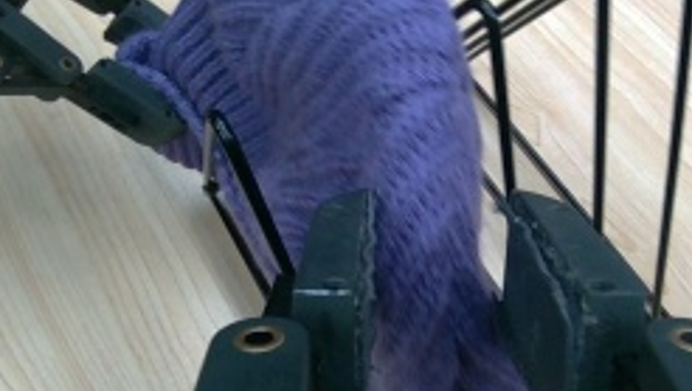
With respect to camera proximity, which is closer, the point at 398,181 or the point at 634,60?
the point at 398,181

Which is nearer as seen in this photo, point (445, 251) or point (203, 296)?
point (445, 251)

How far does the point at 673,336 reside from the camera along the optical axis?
6.6 cm

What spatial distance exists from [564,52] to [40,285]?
0.305m

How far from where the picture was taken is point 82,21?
0.371 meters

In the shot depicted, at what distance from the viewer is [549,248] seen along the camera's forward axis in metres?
0.085

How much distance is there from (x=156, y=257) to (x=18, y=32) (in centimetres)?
13.3

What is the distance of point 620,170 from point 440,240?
0.252m

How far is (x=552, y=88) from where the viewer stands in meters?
0.342

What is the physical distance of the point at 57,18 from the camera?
37.2cm

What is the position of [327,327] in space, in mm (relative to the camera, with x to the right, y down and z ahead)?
(-2, 16, 74)

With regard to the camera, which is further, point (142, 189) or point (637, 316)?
point (142, 189)

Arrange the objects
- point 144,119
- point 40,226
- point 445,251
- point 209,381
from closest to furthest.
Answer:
point 209,381
point 445,251
point 144,119
point 40,226

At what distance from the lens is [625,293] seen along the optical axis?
0.070 m

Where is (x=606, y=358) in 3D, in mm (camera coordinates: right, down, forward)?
(32, 20, 72)

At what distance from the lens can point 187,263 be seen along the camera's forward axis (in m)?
0.297

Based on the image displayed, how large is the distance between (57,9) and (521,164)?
0.937ft

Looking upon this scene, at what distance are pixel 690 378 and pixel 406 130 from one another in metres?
0.063

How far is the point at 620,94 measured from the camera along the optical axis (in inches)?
13.38

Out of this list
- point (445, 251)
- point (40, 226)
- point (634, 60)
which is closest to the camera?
point (445, 251)

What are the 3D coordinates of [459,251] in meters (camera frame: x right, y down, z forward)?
(0.020, 0.010, 0.104)

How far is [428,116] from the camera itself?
0.112m

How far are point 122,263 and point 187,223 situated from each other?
0.114ft
